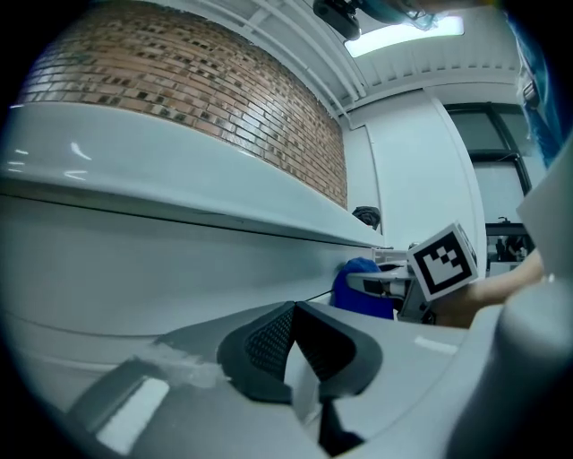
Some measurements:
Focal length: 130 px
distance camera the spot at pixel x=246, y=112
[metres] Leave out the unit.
0.594
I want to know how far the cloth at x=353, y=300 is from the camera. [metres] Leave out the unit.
0.215
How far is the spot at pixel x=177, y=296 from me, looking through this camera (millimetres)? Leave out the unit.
79
